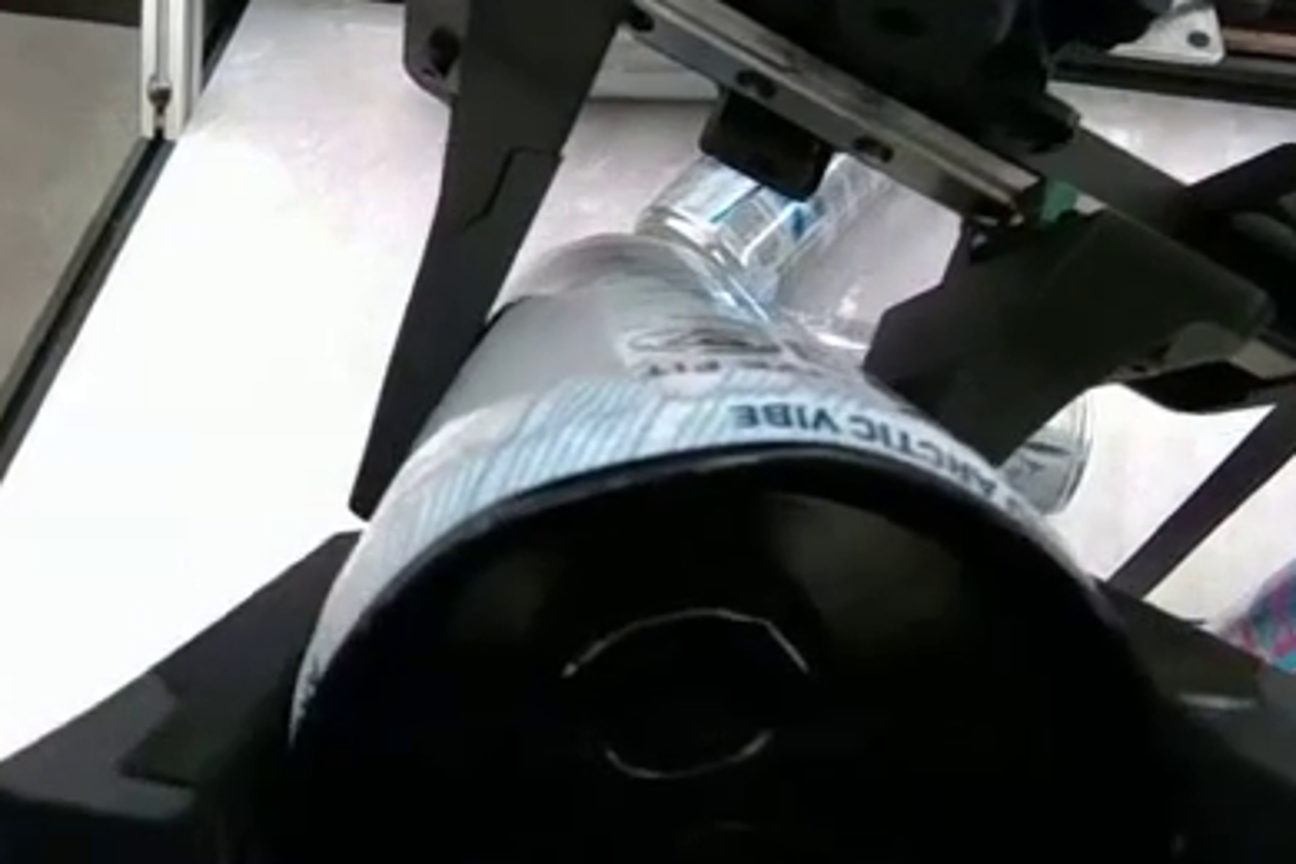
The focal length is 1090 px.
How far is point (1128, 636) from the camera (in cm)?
7.8
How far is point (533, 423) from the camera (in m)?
0.079
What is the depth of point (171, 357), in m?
0.415
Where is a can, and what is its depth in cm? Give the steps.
Pixel: (716, 676)
Opposite edges: (316, 633), (1104, 618)
Size in the image = √((1104 - 316)² + (633 - 618)²) = 788 px
True size ≈ 5.3 cm
Depth = focal length × true size / size in the image = 1090 × 5.3 / 788 = 7.3 cm
